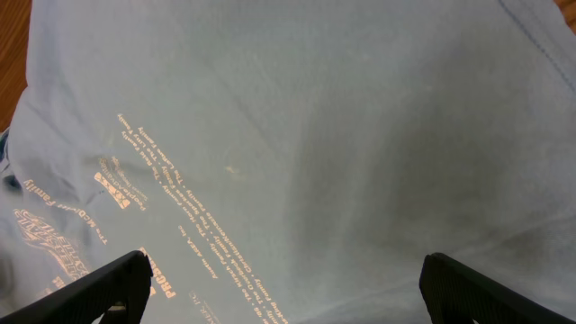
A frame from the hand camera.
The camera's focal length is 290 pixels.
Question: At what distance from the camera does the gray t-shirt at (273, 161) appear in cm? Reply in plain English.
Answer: Estimated at 20.9 cm.

